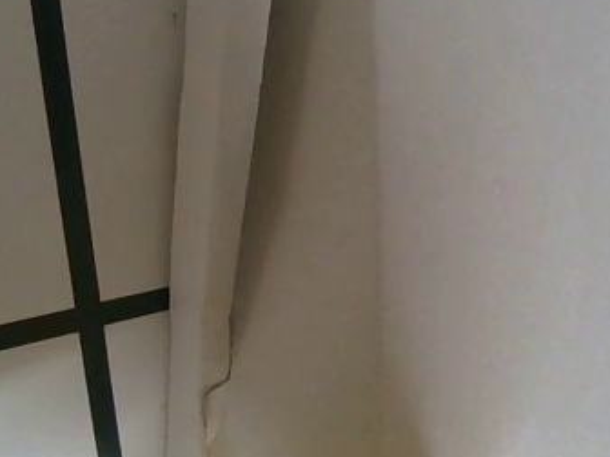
Looking at this photo, what's the depth of the spot at pixel (383, 272)? A rough figure will do.
Answer:
10 centimeters.
How much distance separates the camera from the spot at pixel (316, 298)? A rough figure will do.
Answer:
10 centimeters.
How far away from the viewer does the spot at pixel (344, 376) sit? A rough figure will do.
Answer:
10 centimeters.
Work out how far the spot at pixel (275, 127) is from the camera's viewpoint. A rough figure will do.
Answer:
10 centimeters.
Camera distance of the spot at pixel (316, 307)? A rough figure will do.
Answer:
10 centimeters.
Give the depth of the spot at pixel (162, 15) relative to the camera. A rough figure will do.
Answer:
11 centimeters.
How far is the spot at pixel (327, 423) from where the picture was taken? A rough figure will do.
Answer:
10 centimeters.
